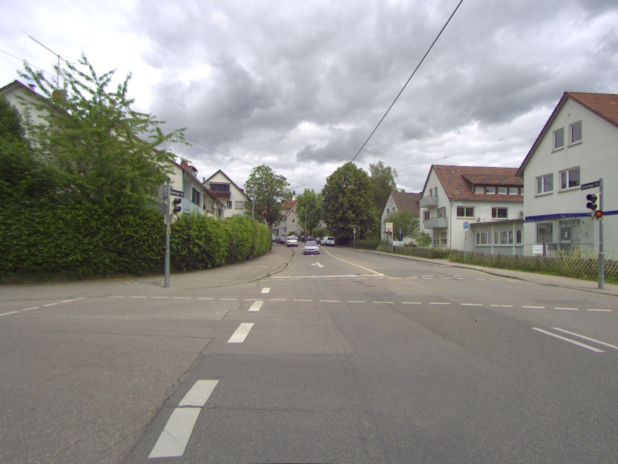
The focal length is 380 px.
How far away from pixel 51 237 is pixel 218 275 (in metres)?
6.19

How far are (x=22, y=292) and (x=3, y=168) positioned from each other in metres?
4.68

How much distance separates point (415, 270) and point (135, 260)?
12621mm

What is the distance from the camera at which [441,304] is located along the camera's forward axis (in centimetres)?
928

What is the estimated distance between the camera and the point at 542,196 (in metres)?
27.2

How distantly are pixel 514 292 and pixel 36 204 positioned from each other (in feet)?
53.2

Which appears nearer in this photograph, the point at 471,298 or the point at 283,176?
the point at 471,298

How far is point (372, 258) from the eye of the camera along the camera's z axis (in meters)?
25.8

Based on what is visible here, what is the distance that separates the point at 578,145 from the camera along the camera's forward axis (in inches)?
948

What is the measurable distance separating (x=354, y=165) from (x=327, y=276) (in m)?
61.5

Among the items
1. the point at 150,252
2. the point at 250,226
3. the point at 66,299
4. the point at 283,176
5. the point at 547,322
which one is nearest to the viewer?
the point at 547,322

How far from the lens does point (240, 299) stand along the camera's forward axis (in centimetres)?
1034

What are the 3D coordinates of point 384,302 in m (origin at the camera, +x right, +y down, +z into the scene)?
(1.87, 1.70, 9.55)

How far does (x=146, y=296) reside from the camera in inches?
414

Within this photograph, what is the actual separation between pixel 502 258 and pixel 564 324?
16863 mm

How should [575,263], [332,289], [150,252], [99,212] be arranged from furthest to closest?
1. [575,263]
2. [150,252]
3. [99,212]
4. [332,289]

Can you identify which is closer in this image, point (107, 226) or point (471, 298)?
point (471, 298)

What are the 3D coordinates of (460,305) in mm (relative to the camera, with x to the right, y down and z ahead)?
(3549, 1662, 9050)

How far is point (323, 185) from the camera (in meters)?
75.7

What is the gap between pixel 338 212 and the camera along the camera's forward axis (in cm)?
7467

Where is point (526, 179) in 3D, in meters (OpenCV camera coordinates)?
(16.18, -3.74, 28.92)

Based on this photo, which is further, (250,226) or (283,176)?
(283,176)

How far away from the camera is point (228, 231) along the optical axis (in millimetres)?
21475
